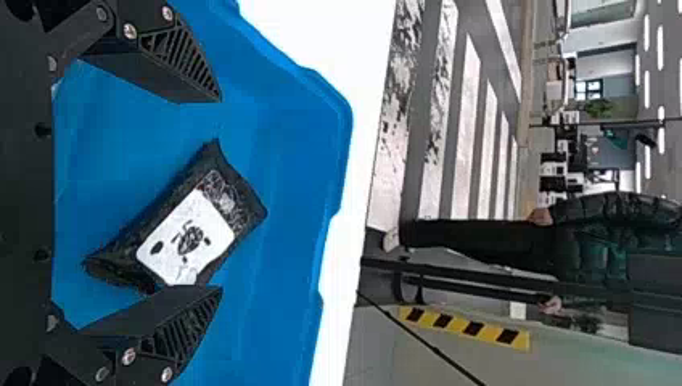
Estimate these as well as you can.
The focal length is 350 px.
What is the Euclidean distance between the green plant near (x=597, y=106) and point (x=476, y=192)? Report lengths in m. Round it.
5.9 meters

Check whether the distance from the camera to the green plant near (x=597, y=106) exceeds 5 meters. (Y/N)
Y

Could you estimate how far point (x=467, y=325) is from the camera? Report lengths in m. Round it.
2.1 meters

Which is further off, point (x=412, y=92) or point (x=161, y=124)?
point (x=412, y=92)

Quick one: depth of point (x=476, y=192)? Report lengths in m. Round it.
4.0 meters

